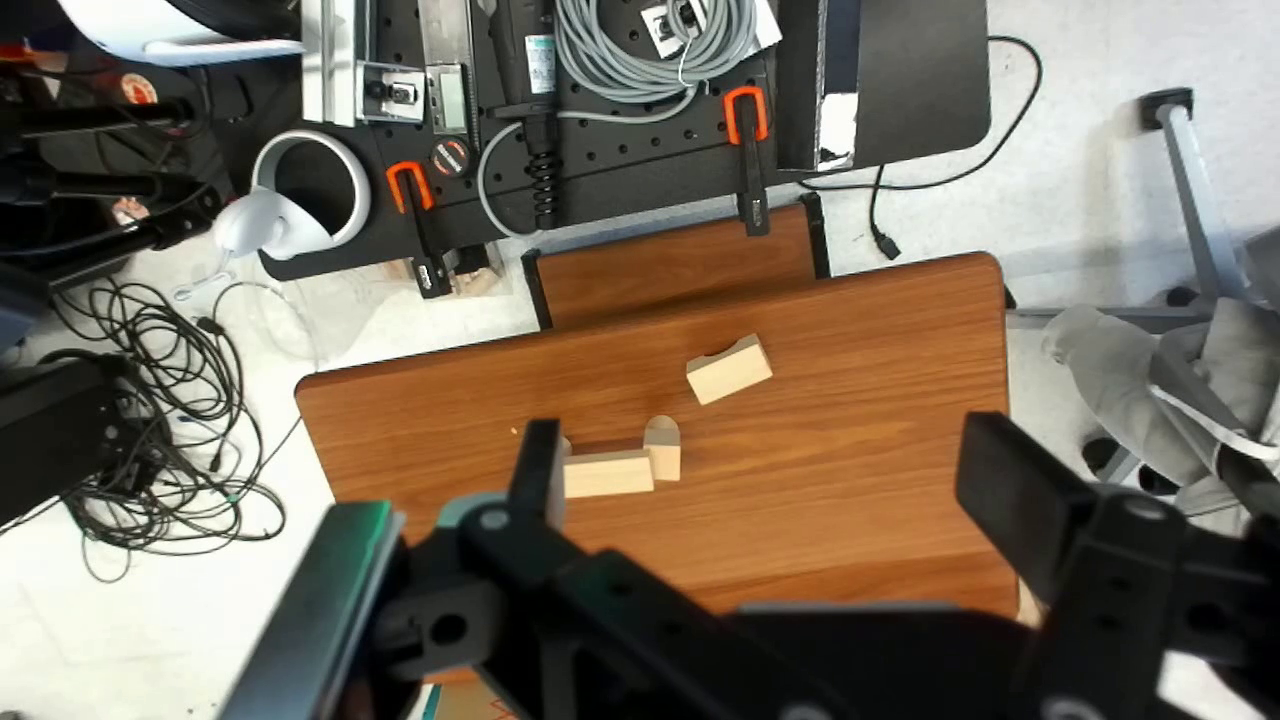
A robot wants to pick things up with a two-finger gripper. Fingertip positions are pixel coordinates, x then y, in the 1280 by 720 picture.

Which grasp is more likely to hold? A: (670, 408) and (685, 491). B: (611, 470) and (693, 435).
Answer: A

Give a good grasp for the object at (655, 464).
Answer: [[626, 411], [633, 498]]

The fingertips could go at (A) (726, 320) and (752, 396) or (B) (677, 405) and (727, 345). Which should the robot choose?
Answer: A

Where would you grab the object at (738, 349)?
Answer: [[715, 324], [753, 398]]

